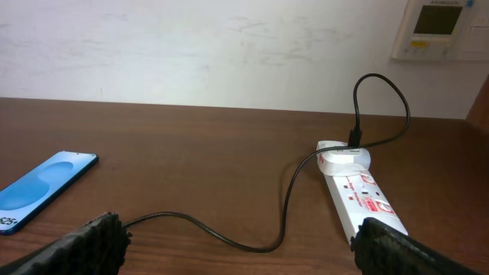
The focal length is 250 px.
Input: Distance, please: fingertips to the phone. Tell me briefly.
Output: approx 14.4 inches
